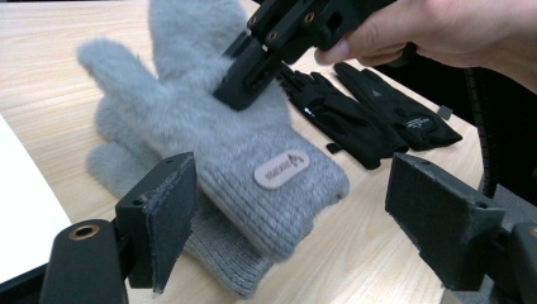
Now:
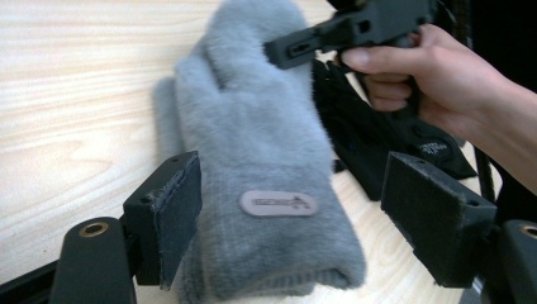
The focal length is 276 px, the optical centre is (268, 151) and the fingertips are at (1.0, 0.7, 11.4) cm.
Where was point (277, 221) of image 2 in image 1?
[292, 182]
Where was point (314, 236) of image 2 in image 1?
[321, 180]
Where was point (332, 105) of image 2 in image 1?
[321, 104]
